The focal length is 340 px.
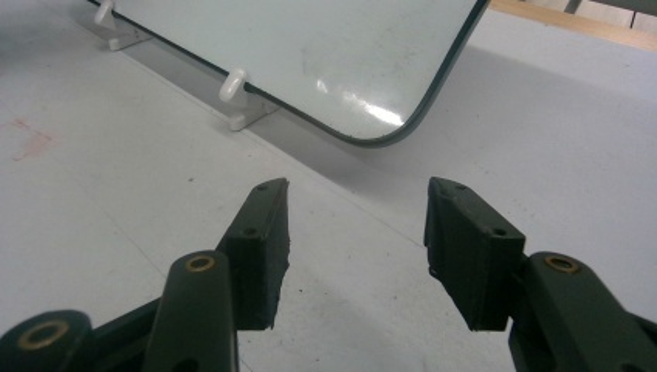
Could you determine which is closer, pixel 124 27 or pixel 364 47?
pixel 364 47

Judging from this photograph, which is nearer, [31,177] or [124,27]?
[31,177]

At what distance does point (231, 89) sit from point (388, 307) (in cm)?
15.3

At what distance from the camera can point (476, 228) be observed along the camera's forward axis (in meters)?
0.074

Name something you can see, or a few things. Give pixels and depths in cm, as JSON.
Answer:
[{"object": "white clip", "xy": [236, 96], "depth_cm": 20.8}, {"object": "whiteboard", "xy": [310, 47], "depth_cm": 19.3}]

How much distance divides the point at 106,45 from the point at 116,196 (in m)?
0.190

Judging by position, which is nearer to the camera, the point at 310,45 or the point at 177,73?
the point at 310,45

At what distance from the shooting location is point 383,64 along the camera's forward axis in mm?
173

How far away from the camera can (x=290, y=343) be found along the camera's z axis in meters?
0.141

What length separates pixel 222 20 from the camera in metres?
0.224

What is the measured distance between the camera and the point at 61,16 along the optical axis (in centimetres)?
34.0

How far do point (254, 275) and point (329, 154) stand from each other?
146 millimetres

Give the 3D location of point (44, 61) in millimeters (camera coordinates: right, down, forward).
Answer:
(-242, -106, 285)

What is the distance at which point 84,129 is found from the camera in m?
0.229

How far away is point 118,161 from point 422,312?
0.196 meters

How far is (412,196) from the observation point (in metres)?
0.191

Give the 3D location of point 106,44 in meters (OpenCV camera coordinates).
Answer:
(-0.202, -0.129, 0.304)

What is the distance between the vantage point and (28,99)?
250 millimetres
